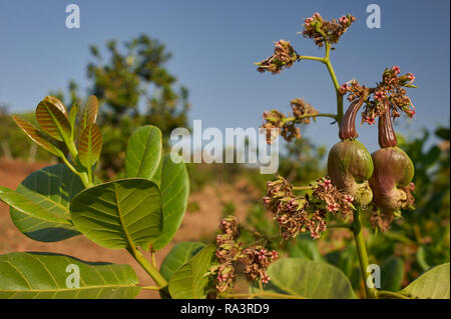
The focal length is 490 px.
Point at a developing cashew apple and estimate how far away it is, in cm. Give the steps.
Pixel: (351, 160)
Edges: (350, 105), (355, 202)
Span in the image = √((355 - 350)² + (202 - 105)²) = 97 px
Real span ≈ 5.8 cm
Distance = focal length × real span / span in the image = 490 × 5.8 / 97 = 29.3 cm
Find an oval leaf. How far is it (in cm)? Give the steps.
Pixel: (307, 280)
Edges: (253, 285), (351, 286)
Span in the image = √((351 - 253)² + (286 - 285)²) = 98 px
Real span ≈ 7.7 cm
Distance = focal length × real span / span in the image = 490 × 7.7 / 98 = 38.5 cm
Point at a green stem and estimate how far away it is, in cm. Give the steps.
Pixel: (362, 252)
Edges: (355, 210), (370, 298)
Span in the image = √((370 - 355)² + (298 - 210)²) = 89 px
Real span ≈ 6.0 cm
Distance = focal length × real span / span in the image = 490 × 6.0 / 89 = 33.0 cm
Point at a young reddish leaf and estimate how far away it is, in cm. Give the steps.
Pixel: (40, 137)
Edges: (13, 118), (63, 154)
Span in the image = √((63 - 13)² + (154 - 118)²) = 62 px
Real span ≈ 4.2 cm
Distance = focal length × real span / span in the image = 490 × 4.2 / 62 = 33.2 cm
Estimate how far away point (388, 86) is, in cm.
29.5
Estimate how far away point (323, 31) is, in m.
0.32
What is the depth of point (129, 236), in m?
0.33
